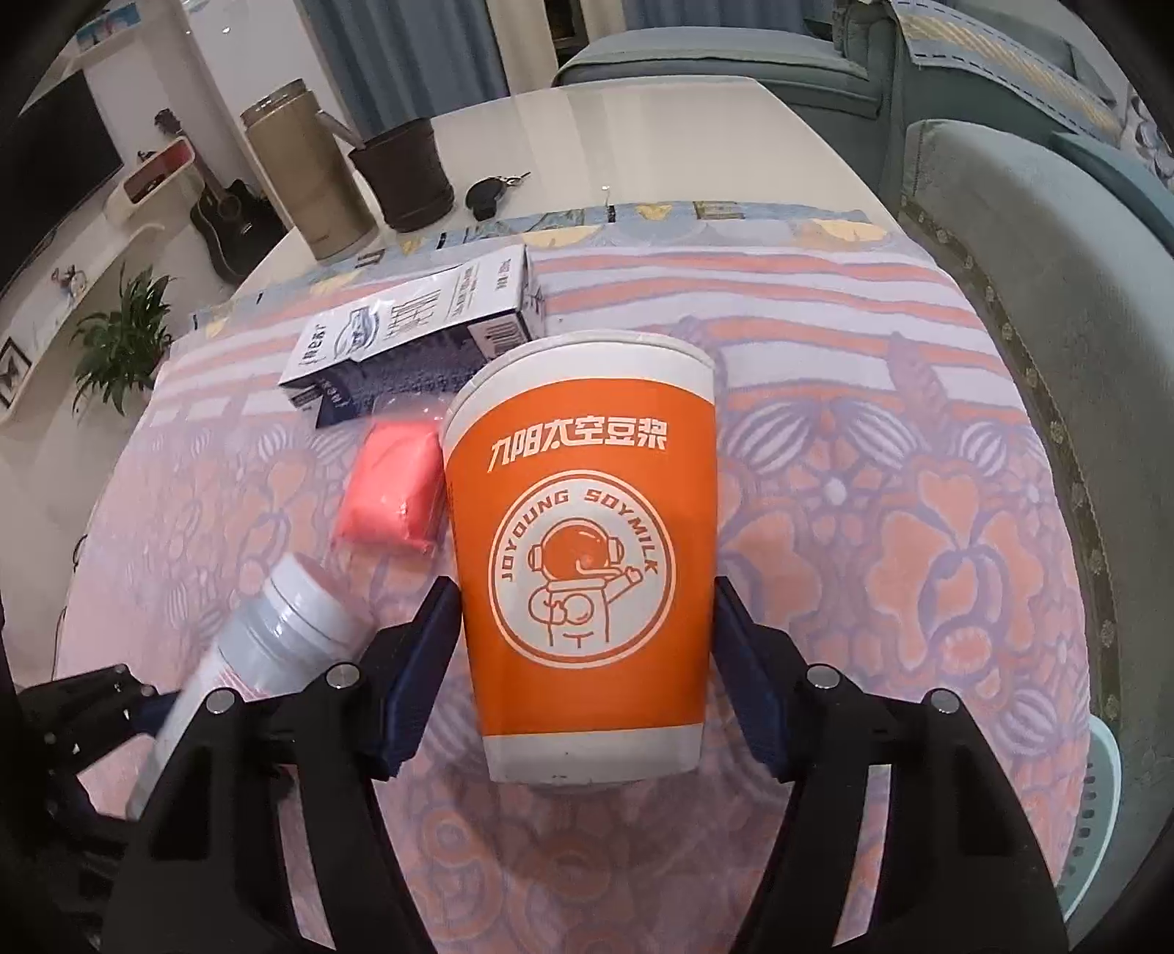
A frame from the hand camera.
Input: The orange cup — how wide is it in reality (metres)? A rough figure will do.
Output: It measures about 0.07 m.
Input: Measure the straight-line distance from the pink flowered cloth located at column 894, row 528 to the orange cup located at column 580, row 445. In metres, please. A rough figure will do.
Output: My estimate is 0.11 m.
